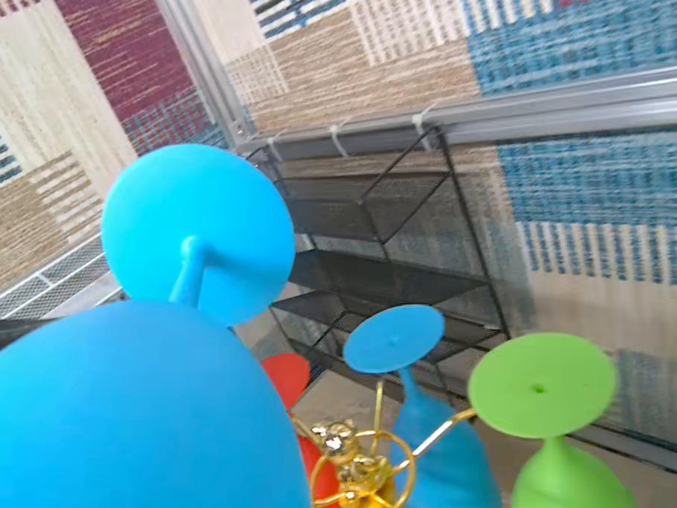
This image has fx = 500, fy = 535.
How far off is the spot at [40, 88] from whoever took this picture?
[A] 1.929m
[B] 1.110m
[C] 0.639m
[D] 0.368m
C
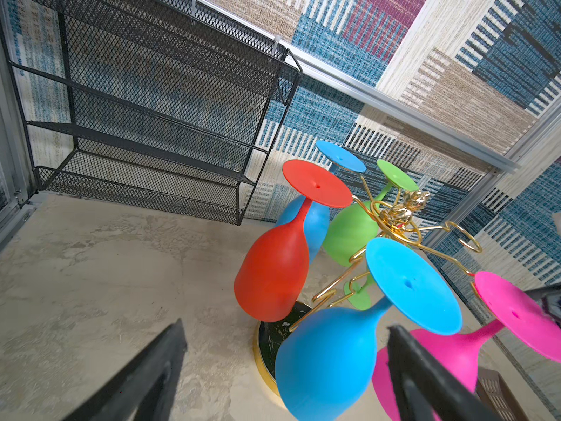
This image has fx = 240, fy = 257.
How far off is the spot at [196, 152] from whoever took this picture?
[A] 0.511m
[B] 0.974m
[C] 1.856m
A
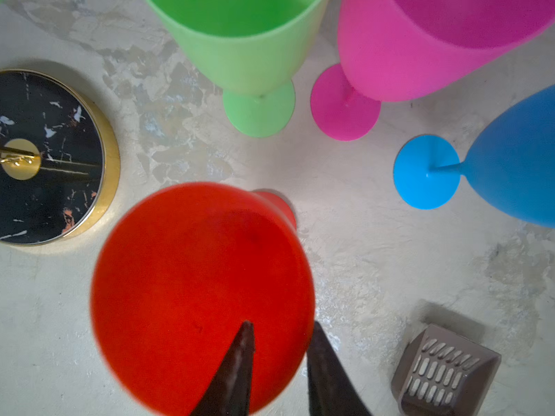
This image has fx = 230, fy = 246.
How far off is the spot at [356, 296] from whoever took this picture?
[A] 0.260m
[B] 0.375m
A
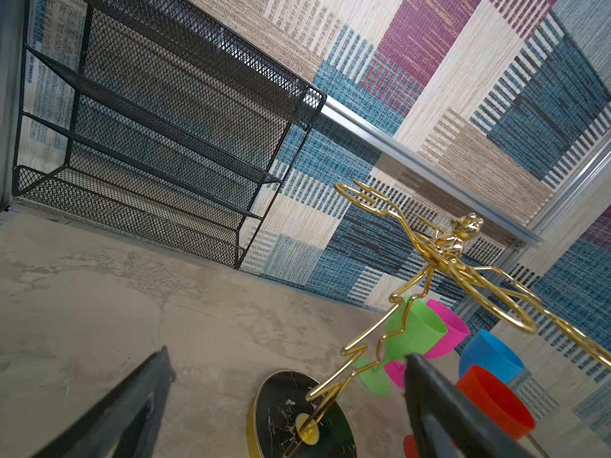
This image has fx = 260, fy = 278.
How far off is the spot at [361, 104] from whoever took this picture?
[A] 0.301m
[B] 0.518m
B
